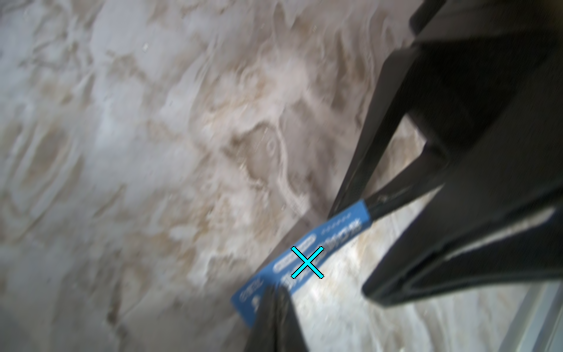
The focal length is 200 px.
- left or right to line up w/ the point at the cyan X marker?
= right
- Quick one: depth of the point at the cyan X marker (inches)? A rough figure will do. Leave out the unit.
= 4
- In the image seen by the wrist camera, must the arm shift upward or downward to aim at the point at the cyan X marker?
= up
